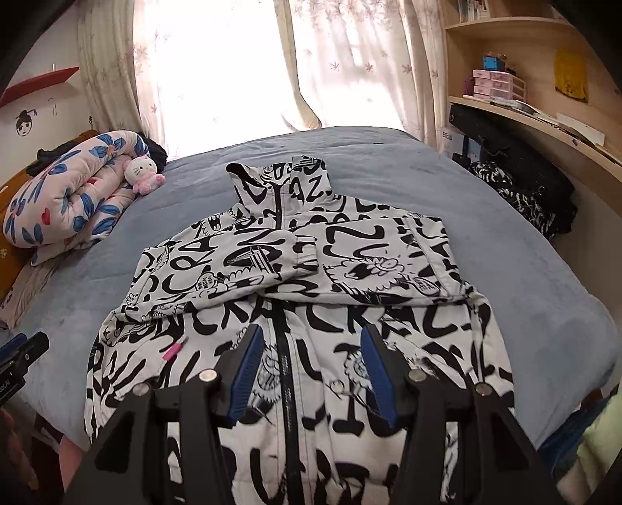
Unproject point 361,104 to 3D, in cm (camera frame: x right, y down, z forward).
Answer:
(28.5, -95.4, 114.7)

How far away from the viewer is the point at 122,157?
0.752 meters

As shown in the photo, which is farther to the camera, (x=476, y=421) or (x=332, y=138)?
(x=332, y=138)

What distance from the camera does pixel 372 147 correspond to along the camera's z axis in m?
0.868

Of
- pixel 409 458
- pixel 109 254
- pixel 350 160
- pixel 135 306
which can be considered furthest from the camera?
pixel 350 160

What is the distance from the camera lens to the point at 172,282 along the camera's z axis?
392 mm

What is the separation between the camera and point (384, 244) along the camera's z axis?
41.0 centimetres

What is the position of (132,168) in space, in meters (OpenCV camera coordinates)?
(-0.814, -0.439, 0.771)

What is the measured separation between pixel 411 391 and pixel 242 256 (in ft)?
1.200

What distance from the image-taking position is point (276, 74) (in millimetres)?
985

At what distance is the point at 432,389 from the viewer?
0.066 metres

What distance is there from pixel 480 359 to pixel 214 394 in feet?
0.901

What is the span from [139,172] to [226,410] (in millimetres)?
1145

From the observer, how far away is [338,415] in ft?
0.611

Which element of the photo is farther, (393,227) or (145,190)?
(145,190)

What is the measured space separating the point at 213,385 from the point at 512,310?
378 mm

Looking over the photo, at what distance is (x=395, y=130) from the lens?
1083mm

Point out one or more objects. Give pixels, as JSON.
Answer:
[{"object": "blue bed cover", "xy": [525, 253]}]
